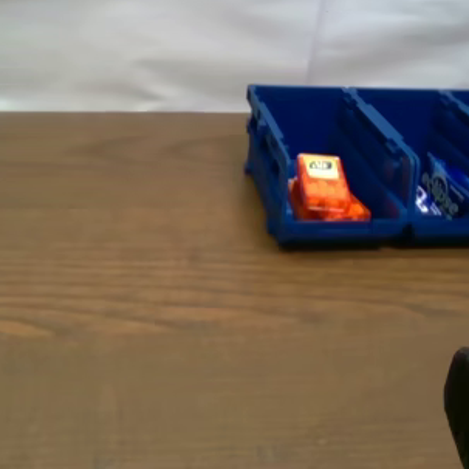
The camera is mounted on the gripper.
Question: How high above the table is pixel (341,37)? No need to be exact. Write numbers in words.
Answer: Ten centimetres

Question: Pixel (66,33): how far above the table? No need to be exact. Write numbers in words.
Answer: Ten centimetres

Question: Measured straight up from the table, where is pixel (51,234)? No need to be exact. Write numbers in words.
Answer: Zero centimetres

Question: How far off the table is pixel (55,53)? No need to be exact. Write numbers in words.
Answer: Eight centimetres

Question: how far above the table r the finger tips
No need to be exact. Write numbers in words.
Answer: Seventeen centimetres

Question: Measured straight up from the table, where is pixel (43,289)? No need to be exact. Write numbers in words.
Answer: Zero centimetres

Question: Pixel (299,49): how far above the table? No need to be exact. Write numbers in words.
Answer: Nine centimetres

